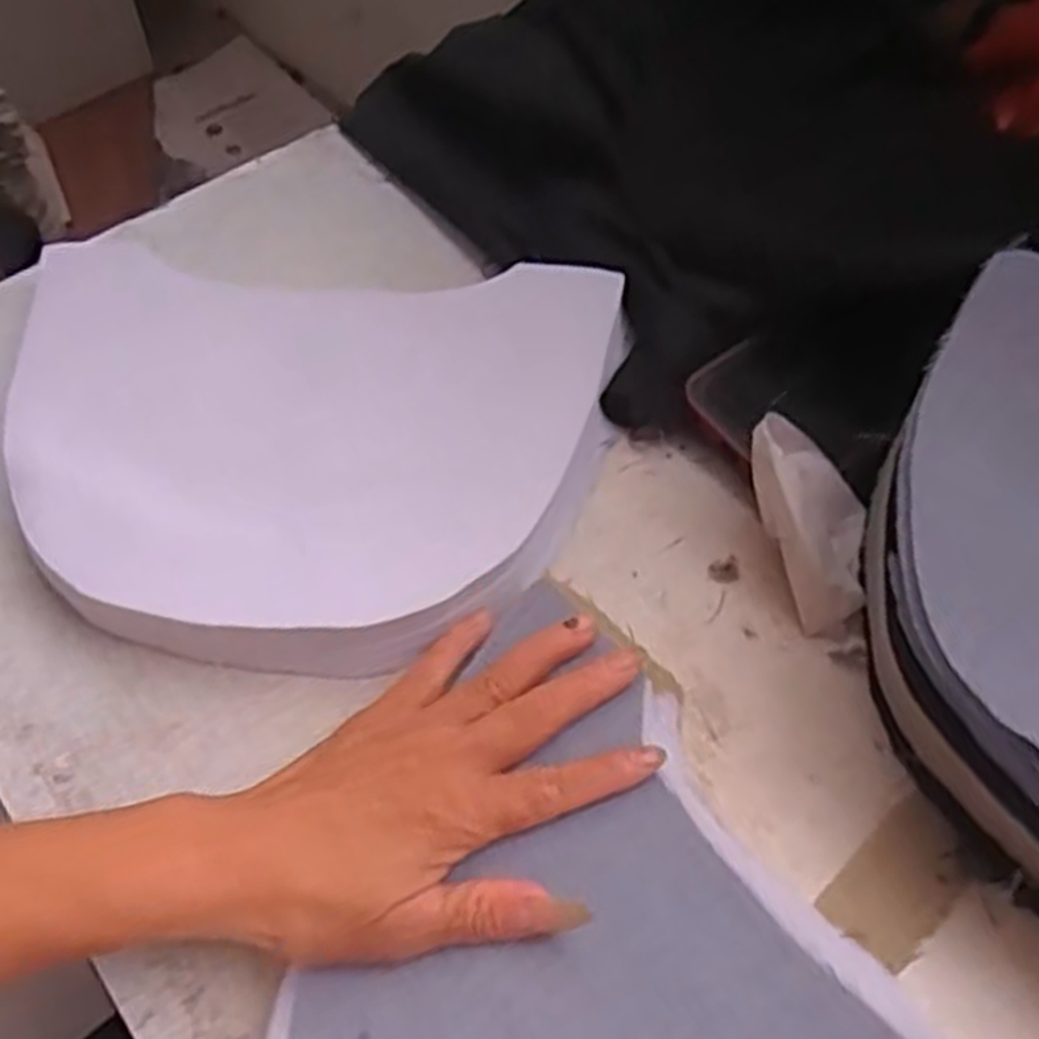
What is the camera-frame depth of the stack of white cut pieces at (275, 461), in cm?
46.4
